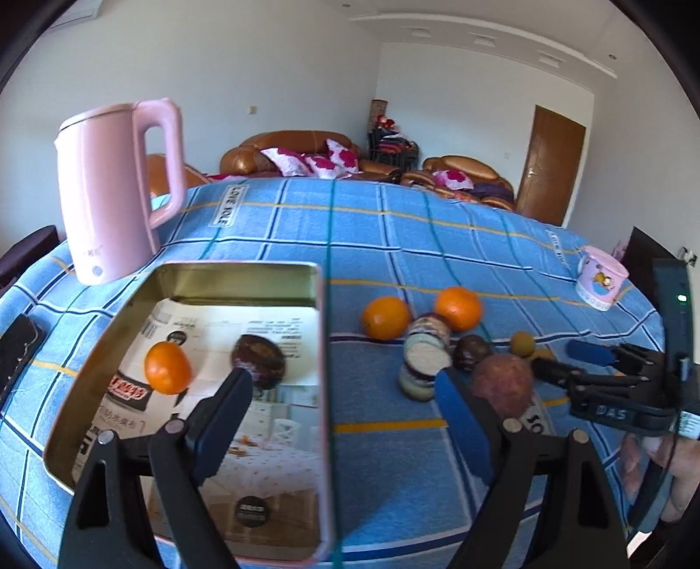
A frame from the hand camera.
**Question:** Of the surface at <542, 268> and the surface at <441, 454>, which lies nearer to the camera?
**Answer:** surface at <441, 454>

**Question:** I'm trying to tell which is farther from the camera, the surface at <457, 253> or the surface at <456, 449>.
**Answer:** surface at <457, 253>

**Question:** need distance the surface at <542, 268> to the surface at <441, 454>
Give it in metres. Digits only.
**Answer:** 0.405

